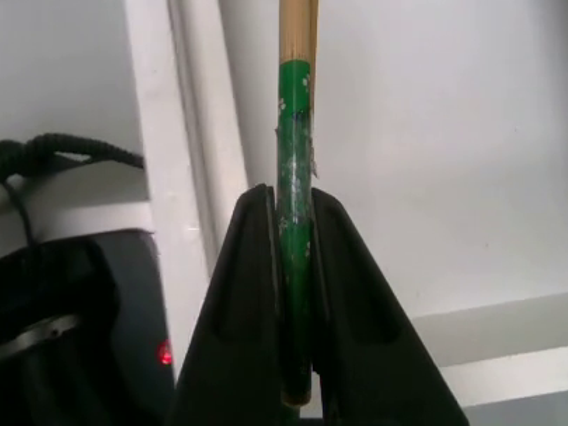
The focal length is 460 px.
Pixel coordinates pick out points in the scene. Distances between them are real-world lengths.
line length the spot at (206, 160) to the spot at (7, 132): 71.7cm
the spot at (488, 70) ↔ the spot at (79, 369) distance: 51.4cm
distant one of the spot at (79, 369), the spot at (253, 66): The spot at (79, 369)
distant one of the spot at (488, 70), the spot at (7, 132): The spot at (7, 132)
